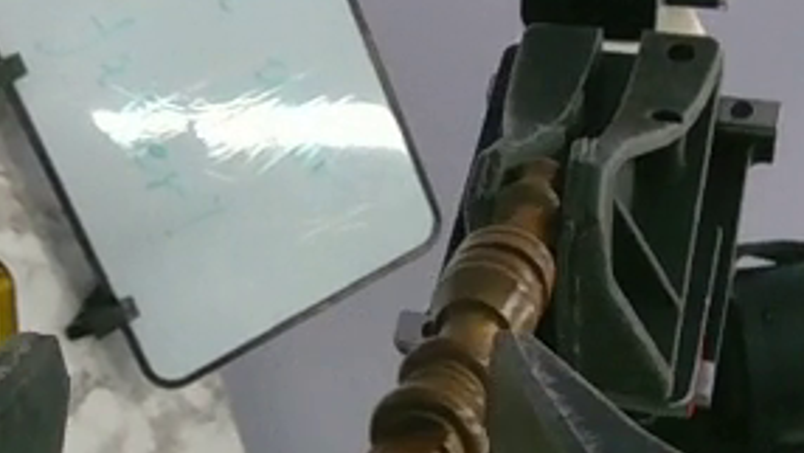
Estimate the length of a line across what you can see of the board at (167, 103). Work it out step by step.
Actual span: about 20.5 cm
Endpoints: (43, 155), (362, 22)
Span in pixels = sqrt((362 - 43)^2 + (155 - 22)^2) = 346 px
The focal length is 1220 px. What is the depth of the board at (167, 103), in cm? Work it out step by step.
Distance from the camera = focal length * actual span / span in pixels = 1220 * 20.5 / 346 = 72.3 cm
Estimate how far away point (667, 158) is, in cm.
30.3
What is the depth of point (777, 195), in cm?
78.7
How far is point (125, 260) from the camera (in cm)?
69.8
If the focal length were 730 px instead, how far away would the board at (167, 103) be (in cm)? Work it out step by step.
Distance from the camera = focal length * actual span / span in pixels = 730 * 20.5 / 346 = 43.3 cm
